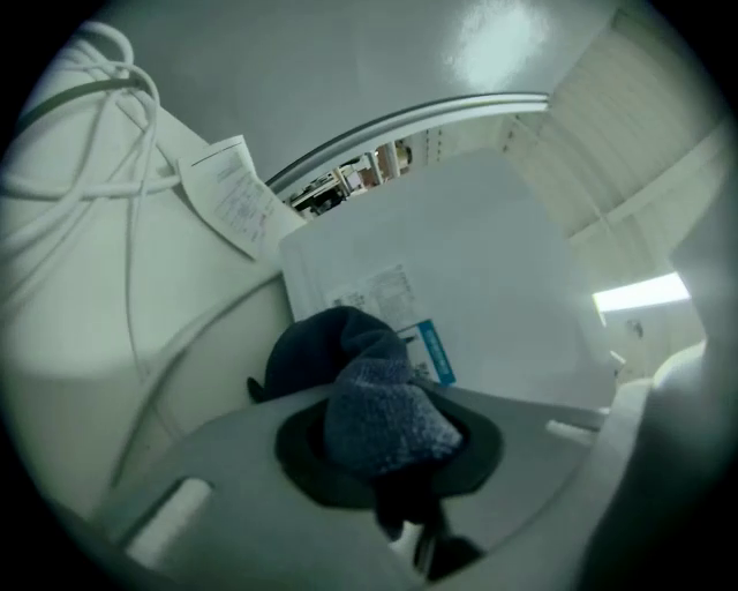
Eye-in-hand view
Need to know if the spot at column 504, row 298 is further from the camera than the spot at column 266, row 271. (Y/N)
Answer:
N
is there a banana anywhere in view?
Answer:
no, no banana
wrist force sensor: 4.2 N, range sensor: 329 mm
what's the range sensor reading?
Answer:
The range sensor reads 329 mm.
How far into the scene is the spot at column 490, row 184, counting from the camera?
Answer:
12 cm
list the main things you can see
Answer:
white cables, paper slip with writing, dark blue fabric, pale flat panel with stickers, ceiling light, grey gripper parts
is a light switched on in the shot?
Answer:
yes, it's lit
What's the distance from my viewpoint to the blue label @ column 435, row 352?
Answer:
12 cm
